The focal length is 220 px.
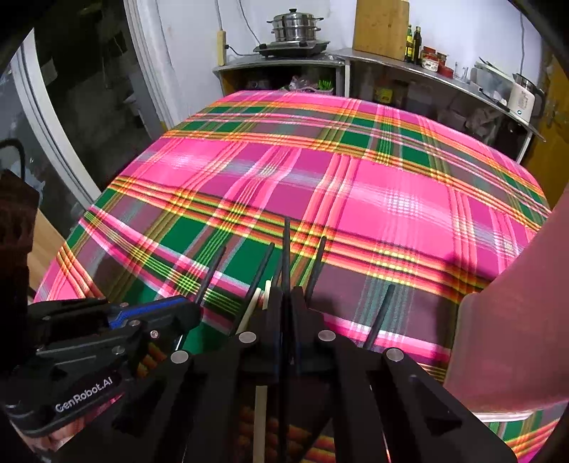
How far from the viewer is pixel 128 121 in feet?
7.14

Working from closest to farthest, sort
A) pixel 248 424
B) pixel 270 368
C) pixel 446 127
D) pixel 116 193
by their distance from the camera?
pixel 270 368
pixel 248 424
pixel 116 193
pixel 446 127

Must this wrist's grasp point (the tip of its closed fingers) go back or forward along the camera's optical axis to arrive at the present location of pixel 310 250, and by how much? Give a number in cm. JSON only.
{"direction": "forward", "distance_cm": 3.5}

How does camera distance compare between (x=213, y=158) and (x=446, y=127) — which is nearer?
(x=213, y=158)

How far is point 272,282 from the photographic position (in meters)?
0.15

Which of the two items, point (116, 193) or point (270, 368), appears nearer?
point (270, 368)

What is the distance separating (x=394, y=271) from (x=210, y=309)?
0.448ft

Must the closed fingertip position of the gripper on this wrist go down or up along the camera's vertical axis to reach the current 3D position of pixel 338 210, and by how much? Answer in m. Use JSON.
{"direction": "up", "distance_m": 0.061}

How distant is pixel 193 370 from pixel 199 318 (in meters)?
0.07

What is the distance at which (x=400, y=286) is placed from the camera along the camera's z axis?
5.44 inches

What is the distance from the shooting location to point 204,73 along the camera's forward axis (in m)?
0.91

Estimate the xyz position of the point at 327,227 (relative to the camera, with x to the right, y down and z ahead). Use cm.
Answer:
(3.6, -1.0, 17.5)

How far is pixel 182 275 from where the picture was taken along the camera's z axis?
16.3cm

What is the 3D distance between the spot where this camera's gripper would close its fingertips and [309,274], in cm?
3.2

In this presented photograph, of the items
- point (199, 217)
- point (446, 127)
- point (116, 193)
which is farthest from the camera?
point (446, 127)

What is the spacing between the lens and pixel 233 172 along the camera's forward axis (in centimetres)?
23.1

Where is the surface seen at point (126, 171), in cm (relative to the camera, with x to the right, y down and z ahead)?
(-25.7, -11.2, 27.9)

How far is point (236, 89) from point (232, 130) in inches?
45.90

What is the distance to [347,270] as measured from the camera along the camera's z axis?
15.2 cm

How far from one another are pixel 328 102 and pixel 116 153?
284.3 cm

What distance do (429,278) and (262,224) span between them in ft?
0.47

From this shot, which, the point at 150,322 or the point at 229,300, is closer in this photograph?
the point at 150,322

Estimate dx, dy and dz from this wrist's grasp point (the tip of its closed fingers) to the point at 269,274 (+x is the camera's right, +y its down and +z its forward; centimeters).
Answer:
(-1.1, -1.2, 2.8)

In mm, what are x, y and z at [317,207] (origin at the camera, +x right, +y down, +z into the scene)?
(30, -28, 188)

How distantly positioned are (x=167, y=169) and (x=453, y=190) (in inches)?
14.13

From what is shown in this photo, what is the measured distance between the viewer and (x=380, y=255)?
0.507ft

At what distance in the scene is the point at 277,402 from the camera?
0.10 meters
